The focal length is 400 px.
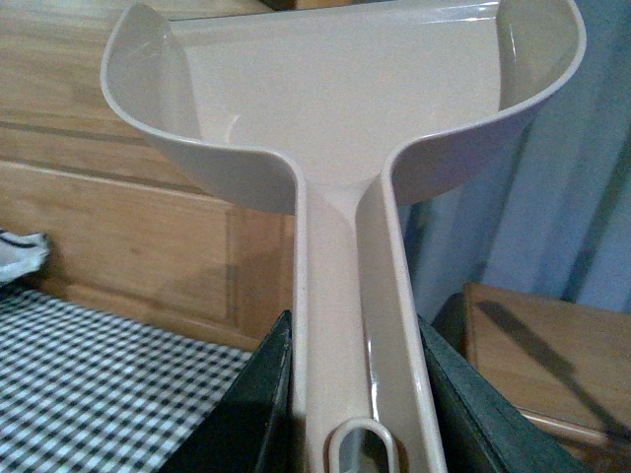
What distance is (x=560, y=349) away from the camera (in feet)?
2.140

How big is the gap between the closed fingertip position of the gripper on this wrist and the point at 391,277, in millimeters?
19

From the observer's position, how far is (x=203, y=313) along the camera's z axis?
65.5 cm

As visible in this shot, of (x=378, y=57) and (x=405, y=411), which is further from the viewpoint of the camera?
(x=378, y=57)

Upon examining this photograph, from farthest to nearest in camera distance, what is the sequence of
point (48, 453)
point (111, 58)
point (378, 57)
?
point (48, 453), point (378, 57), point (111, 58)

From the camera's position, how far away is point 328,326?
0.323 ft

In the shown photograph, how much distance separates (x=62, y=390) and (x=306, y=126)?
0.496 m

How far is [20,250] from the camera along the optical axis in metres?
0.678

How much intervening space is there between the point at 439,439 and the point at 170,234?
60.6 centimetres

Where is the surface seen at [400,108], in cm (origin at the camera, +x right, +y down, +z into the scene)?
(4.7, -7.2, 21.4)

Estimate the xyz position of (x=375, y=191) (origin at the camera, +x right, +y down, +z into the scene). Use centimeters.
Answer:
(1.7, -1.4, 11.4)

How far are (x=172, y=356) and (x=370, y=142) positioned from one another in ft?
1.627

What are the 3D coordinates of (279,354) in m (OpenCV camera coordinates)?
(-0.007, 0.022, 0.077)

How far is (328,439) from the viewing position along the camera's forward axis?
0.080 metres

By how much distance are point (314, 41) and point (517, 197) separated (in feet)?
2.145

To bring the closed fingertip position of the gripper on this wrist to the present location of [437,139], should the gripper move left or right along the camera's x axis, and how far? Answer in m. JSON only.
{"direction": "right", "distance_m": 0.026}

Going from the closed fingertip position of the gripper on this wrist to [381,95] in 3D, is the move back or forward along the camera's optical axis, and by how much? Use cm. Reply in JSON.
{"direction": "forward", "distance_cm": 11.6}

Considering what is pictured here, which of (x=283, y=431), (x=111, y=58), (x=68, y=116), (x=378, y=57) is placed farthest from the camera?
(x=68, y=116)

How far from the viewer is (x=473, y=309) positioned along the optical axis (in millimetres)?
770

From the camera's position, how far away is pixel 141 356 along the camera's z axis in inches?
22.68

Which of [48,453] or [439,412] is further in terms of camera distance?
[48,453]

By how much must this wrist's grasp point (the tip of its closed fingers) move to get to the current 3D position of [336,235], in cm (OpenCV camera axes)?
(-0.2, -2.3, 1.8)

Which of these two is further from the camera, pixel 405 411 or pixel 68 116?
pixel 68 116

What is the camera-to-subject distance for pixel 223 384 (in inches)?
21.13

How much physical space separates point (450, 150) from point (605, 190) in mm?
771

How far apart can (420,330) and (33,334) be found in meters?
0.700

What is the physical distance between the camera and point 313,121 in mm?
218
